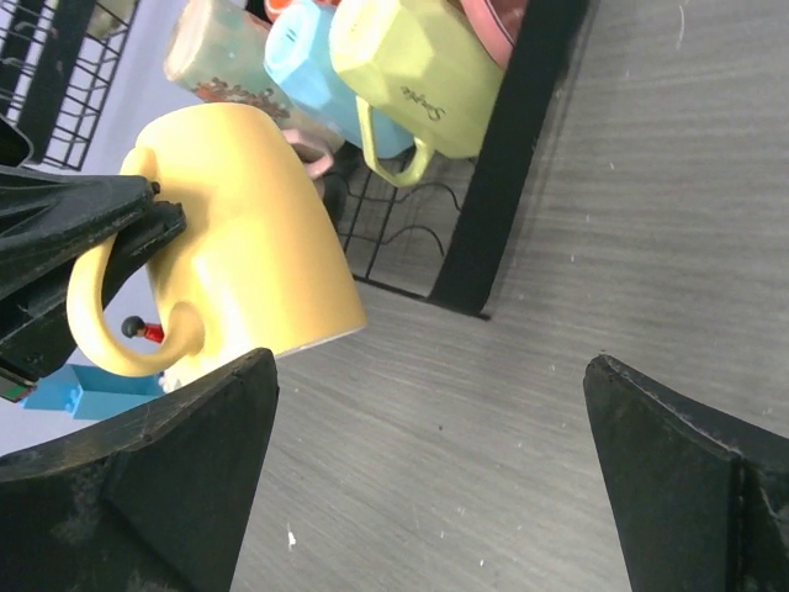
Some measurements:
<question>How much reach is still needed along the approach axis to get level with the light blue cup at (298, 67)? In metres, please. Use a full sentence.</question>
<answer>Along the gripper's pointing direction, the light blue cup at (298, 67) lies ahead of the fingertips by 0.263 m.</answer>
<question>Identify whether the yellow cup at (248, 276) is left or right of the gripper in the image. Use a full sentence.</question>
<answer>From the hand's current position, the yellow cup at (248, 276) is to the left.</answer>
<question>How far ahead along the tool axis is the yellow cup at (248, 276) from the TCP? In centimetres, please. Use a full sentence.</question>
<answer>Moving straight along its axis, the tool tip reaches the level of the yellow cup at (248, 276) after 4.7 cm.</answer>
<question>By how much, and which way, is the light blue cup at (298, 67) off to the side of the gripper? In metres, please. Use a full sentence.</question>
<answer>The lateral move that lines the hand up with the light blue cup at (298, 67) is 0.089 m left.</answer>
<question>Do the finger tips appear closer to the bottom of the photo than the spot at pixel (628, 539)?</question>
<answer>No.</answer>
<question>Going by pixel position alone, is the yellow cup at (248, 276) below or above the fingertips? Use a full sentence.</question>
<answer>The yellow cup at (248, 276) appears above the fingertips in the image.</answer>
